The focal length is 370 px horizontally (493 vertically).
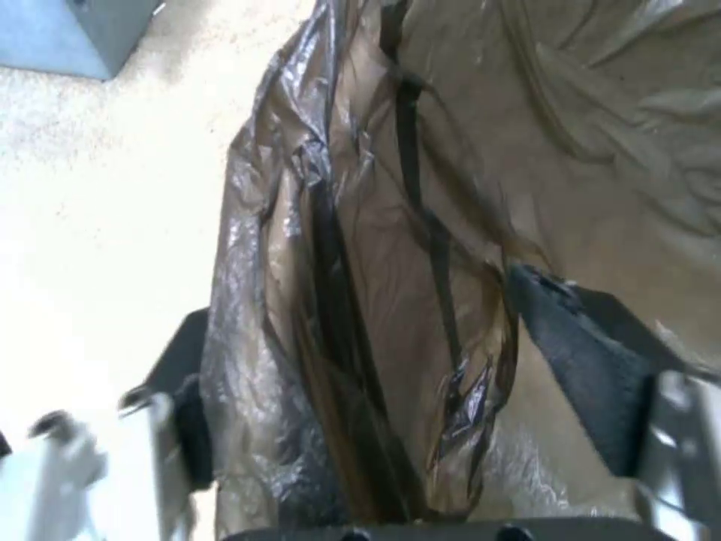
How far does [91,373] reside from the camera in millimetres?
320

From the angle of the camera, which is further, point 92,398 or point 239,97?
point 239,97

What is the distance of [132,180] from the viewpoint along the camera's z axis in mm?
393

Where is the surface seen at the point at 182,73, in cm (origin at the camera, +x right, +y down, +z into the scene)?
(-21.1, -18.0, 43.9)

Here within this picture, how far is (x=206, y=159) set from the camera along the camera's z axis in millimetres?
397

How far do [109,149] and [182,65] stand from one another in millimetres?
112

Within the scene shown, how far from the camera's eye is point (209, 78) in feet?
1.426

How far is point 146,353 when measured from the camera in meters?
0.326

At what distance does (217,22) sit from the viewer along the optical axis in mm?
464

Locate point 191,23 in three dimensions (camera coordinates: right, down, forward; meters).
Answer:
(-0.213, -0.238, 0.465)

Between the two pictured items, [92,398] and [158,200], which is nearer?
[92,398]

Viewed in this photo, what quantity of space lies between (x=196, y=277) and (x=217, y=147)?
11.7cm

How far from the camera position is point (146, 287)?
1.145ft

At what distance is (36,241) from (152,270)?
132 mm

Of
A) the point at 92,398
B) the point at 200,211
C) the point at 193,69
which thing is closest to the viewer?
the point at 92,398

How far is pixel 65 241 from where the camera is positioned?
371 millimetres

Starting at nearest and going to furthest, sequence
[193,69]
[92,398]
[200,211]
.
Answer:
1. [92,398]
2. [200,211]
3. [193,69]

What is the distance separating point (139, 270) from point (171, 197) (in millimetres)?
66

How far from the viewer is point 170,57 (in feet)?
1.473

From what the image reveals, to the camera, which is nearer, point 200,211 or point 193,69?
point 200,211

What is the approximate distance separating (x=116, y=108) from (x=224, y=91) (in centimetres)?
12.8

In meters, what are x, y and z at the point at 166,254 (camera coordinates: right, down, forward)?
(-0.189, -0.014, 0.361)

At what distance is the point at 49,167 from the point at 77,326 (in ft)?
0.536
